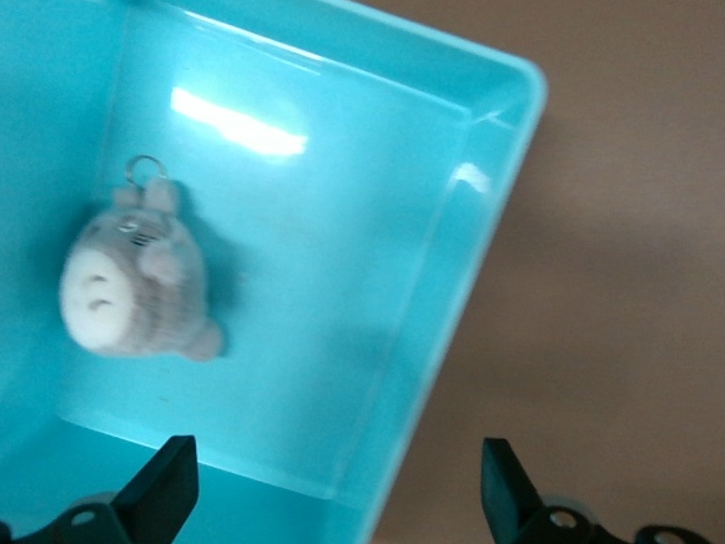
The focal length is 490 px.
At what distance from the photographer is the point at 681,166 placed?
303mm

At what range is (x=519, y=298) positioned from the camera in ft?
1.072

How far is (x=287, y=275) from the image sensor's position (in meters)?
0.328

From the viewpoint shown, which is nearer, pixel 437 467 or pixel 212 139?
pixel 212 139

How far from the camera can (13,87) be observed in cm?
23.4

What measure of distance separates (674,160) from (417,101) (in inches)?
6.59

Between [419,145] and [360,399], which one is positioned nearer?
[419,145]

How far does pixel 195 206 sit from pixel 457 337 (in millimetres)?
197

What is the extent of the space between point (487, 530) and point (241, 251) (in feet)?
0.935

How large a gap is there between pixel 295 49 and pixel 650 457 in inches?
14.90

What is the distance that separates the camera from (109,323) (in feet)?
0.862

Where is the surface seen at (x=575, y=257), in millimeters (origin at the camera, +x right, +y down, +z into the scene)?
(142, -9, 319)

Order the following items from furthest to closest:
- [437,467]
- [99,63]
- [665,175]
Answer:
[437,467], [665,175], [99,63]

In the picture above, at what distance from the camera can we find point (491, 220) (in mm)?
219

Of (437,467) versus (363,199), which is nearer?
(363,199)

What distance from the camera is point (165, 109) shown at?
0.305 m

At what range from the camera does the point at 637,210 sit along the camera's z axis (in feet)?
1.018

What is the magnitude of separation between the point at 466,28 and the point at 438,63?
0.075 metres

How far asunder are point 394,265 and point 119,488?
0.239 metres

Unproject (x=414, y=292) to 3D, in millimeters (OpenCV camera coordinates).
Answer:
(35, 14, 323)

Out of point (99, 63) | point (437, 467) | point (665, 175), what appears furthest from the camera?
point (437, 467)

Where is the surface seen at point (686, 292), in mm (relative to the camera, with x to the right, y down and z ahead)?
(220, 14, 322)

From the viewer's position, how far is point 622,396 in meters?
0.341
